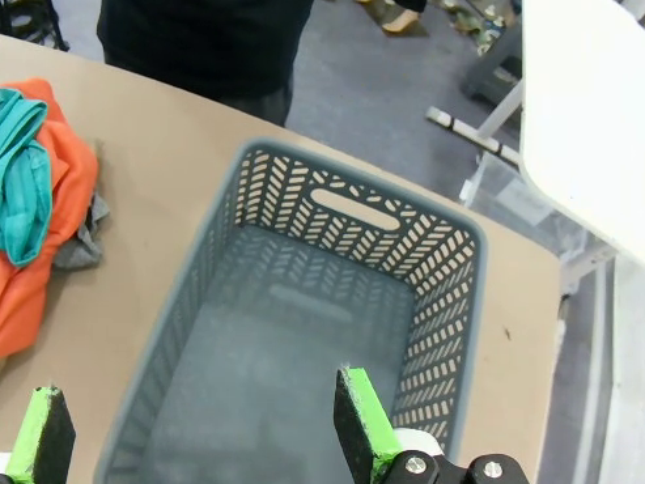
What is the direct line distance between the spot at (276, 102) and the basket at pixel (444, 287), in cm? Return JSON. Answer: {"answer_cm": 42.7}
What's the z-distance of the spot at (504, 0) from the camera, in cm? Return JSON. Answer: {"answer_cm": 264.9}
With the basket at pixel (444, 287) as zero, what's the depth of the spot at (483, 166), in cm? Return JSON. Answer: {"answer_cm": 122.2}
Tell me the distance between the camera and the spot at (276, 102). Report lengths in cm. Return JSON. Answer: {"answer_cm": 71.6}
Give an estimate of the distance between the spot at (26, 60) and the spot at (194, 444). Report lengths in cm. Return JSON. Answer: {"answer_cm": 51.8}
Camera-to-spot at (585, 225) range, in cm? Return JSON. Answer: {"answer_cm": 66.1}
Could you estimate how far the spot at (194, 444) is from the camera, in cm? Return JSON. Answer: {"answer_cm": 36.5}
